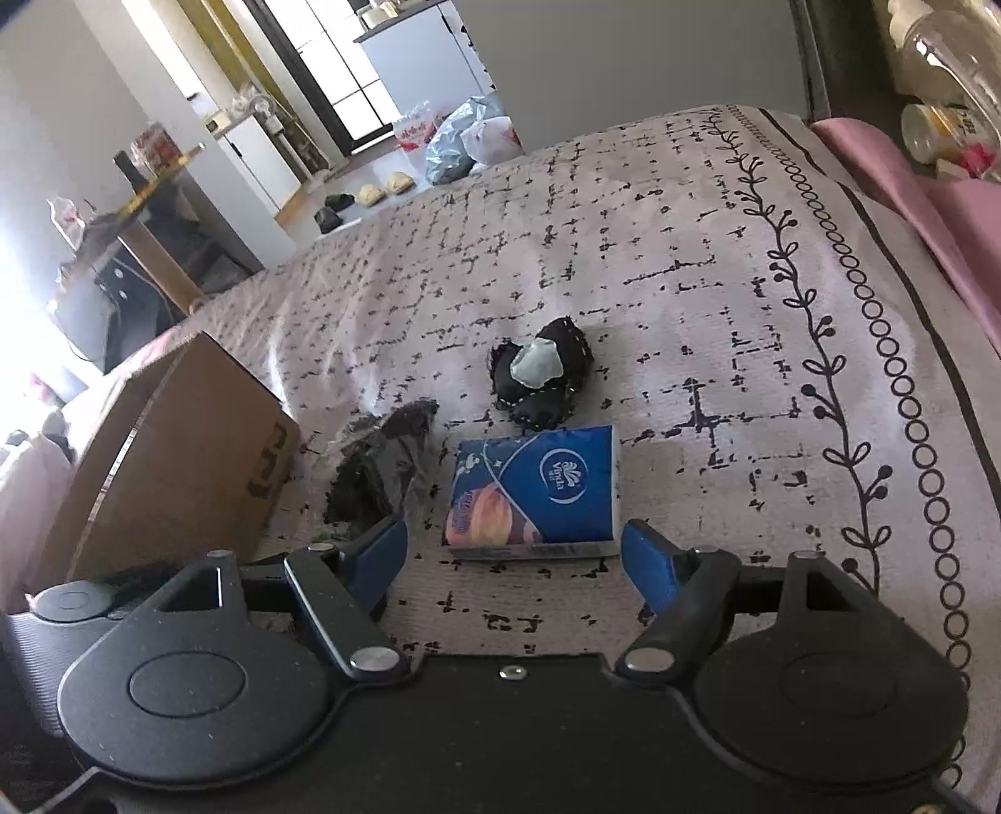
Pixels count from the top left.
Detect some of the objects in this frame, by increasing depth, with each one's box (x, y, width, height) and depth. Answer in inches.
blue tissue pack: [442, 426, 178, 133], 6.9 in
brown cardboard box: [33, 333, 266, 257], 7.8 in
clear plastic bag: [323, 399, 116, 140], 8.0 in
white plastic bag: [462, 116, 62, 50], 49.8 in
clear plastic bag: [425, 93, 79, 92], 56.6 in
shoe: [386, 171, 29, 24], 73.6 in
white cabinet: [360, 2, 132, 111], 75.0 in
shoe: [357, 183, 29, 24], 75.1 in
shoe: [314, 206, 29, 29], 75.6 in
shoe: [324, 193, 31, 19], 78.7 in
white plastic bag: [393, 101, 46, 51], 82.6 in
white cabinet: [220, 117, 80, 98], 86.3 in

